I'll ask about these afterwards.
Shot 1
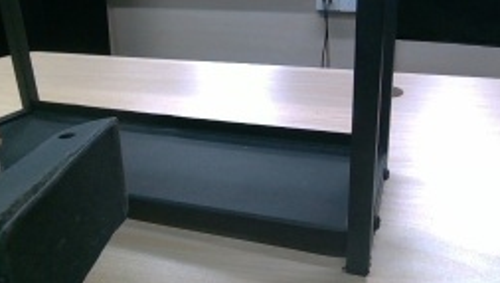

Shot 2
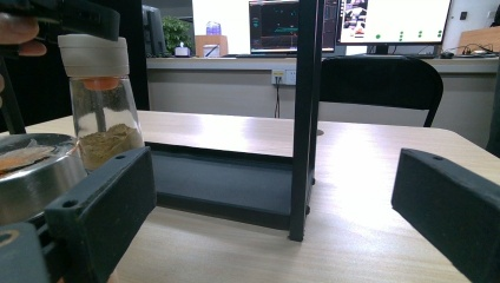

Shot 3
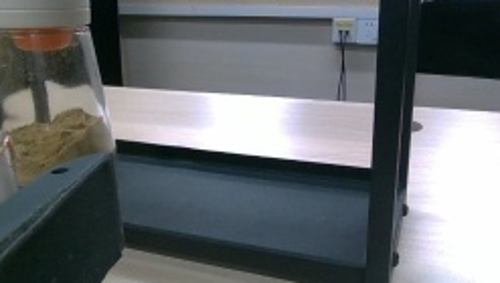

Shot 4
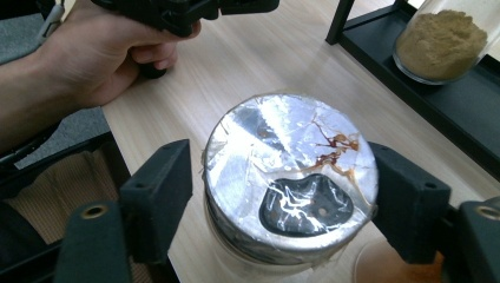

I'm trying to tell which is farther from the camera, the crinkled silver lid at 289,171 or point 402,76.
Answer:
Point 402,76.
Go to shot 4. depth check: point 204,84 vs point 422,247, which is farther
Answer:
Point 204,84.
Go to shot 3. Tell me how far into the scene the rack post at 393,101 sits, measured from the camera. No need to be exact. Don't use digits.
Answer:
Eighteen centimetres.
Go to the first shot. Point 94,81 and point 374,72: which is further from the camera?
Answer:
Point 94,81.
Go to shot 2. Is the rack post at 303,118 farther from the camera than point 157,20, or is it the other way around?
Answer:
Point 157,20.
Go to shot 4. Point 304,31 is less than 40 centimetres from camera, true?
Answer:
Yes.
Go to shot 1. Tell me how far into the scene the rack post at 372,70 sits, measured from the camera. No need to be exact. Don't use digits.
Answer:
Eighteen centimetres.
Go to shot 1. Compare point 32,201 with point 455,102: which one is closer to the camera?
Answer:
Point 32,201.
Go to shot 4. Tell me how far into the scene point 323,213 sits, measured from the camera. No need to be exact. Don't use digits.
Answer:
Eight centimetres.
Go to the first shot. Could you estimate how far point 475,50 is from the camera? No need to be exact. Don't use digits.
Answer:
One hundred forty-four centimetres.
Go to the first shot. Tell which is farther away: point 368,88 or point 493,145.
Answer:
Point 493,145.
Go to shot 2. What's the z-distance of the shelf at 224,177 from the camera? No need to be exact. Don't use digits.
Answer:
Thirty-one centimetres.
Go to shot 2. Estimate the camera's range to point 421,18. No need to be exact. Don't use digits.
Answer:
One hundred fifty-eight centimetres.
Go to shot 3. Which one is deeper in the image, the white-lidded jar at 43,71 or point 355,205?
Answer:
Point 355,205.
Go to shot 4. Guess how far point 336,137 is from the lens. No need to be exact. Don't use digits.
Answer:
Eight centimetres.
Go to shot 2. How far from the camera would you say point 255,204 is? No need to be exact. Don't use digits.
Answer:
Twenty-six centimetres.
